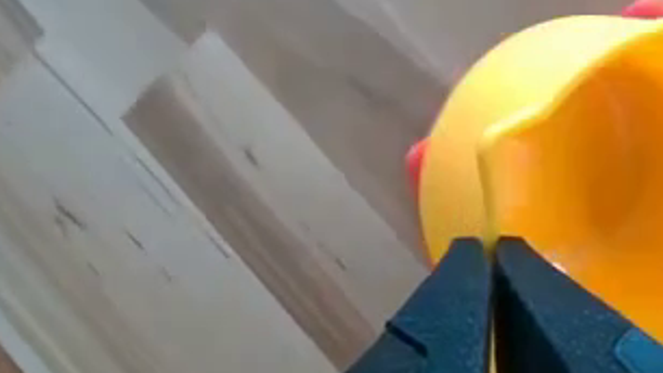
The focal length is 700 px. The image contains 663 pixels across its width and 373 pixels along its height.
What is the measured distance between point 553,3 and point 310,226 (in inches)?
4.04

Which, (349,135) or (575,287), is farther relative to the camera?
(349,135)

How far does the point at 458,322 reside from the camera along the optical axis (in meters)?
0.07

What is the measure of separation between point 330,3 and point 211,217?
0.08 metres

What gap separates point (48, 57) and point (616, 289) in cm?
20.1

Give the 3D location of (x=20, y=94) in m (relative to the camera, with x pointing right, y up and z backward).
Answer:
(-0.106, 0.032, -0.257)

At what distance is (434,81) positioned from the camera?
0.704 feet

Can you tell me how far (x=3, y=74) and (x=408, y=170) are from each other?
14.7cm

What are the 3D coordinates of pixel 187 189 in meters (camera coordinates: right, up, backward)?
(-0.046, -0.001, -0.241)

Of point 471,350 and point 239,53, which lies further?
point 239,53

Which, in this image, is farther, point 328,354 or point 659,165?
point 328,354

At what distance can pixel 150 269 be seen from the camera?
0.811 ft

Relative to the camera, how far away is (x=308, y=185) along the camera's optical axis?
0.23 m

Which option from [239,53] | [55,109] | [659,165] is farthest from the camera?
[55,109]

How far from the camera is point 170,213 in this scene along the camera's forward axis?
0.24 meters

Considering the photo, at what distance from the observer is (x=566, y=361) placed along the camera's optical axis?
2.62 inches

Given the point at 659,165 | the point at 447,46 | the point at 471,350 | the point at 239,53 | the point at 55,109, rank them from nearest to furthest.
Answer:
the point at 471,350 → the point at 659,165 → the point at 447,46 → the point at 239,53 → the point at 55,109

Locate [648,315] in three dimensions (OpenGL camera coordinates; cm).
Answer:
(6.6, -2.7, -14.0)

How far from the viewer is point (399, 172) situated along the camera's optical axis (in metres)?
0.22

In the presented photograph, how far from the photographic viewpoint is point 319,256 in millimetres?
230

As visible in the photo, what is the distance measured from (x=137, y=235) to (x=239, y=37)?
75 mm

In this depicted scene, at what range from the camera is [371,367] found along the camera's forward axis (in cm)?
6.7

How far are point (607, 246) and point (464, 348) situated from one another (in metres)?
0.10
